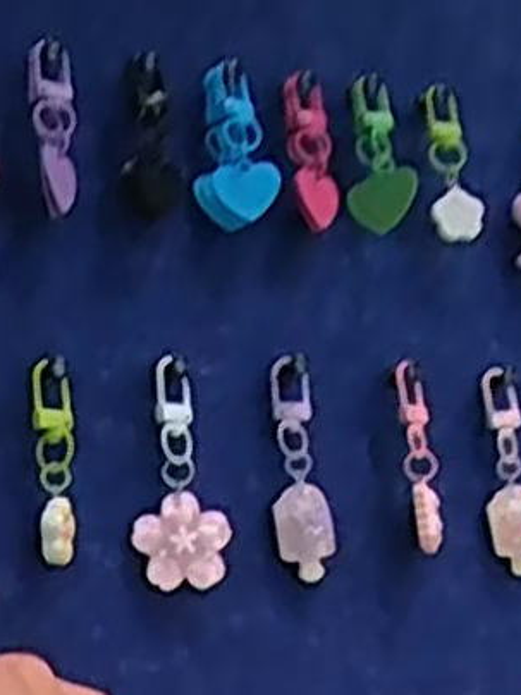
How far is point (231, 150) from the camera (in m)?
0.411
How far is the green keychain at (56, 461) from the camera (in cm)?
36.1
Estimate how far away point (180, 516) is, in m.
0.377
